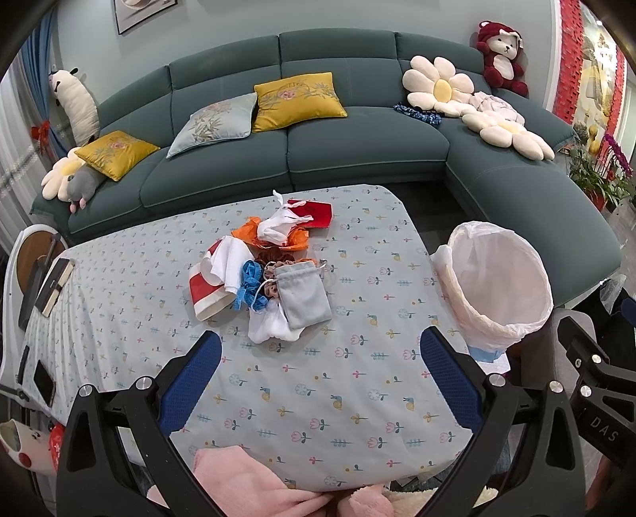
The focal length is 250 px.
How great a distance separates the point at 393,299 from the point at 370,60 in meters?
1.421

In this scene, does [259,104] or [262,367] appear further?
[259,104]

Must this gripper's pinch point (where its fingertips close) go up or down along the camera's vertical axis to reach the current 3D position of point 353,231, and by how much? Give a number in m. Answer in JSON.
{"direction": "up", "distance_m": 0.087}

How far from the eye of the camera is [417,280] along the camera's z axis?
39.0 centimetres

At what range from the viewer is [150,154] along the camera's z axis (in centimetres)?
111.6

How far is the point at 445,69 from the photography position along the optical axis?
39.75 inches

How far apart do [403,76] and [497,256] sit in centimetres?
123.6

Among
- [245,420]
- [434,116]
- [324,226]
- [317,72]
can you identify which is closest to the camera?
[245,420]

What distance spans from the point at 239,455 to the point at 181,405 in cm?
24.3

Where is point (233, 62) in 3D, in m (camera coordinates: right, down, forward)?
(-0.502, -1.145, 1.027)

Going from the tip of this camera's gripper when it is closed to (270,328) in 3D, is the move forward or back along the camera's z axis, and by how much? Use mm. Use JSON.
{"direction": "forward", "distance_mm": 186}

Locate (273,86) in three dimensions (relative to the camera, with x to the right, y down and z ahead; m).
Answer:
(-0.234, -0.890, 1.027)

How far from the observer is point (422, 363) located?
0.988 ft

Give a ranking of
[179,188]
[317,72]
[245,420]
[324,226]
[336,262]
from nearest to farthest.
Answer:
[245,420], [336,262], [324,226], [179,188], [317,72]

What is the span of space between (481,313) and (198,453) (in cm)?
65.0

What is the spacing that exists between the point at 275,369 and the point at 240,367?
0.053m

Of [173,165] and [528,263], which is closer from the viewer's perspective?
[528,263]

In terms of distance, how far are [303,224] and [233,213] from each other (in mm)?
197

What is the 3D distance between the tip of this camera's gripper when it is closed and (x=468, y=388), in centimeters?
8.4

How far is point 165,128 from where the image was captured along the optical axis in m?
1.138

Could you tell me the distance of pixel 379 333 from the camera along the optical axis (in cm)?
33.9

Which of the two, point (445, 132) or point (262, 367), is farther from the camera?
point (445, 132)

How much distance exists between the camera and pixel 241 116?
3.108 feet

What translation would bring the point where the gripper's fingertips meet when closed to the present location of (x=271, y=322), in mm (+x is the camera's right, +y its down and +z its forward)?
(-65, 53, 193)

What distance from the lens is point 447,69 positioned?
3.308 ft

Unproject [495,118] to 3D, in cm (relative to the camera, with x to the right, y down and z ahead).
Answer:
(92.7, -73.3, 87.2)

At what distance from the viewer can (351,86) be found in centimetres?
111.3
